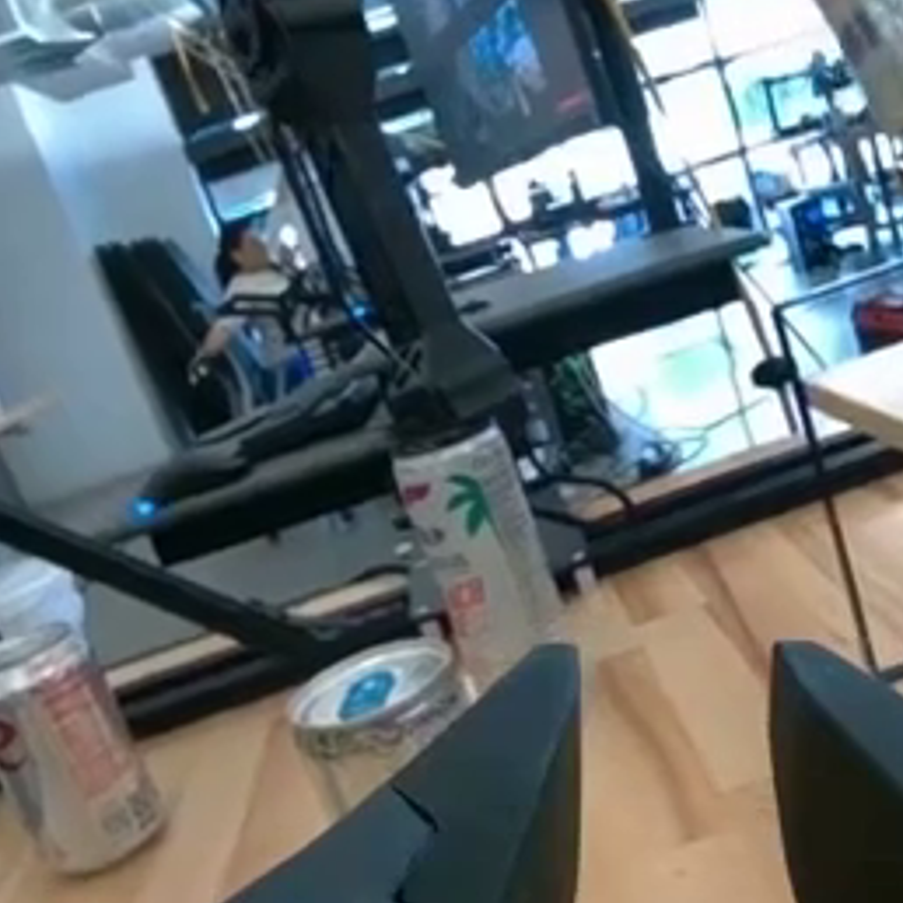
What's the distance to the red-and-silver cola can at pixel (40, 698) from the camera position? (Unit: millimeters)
Approximately 553 mm
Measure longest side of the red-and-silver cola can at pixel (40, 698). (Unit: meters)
Approximately 0.126 m
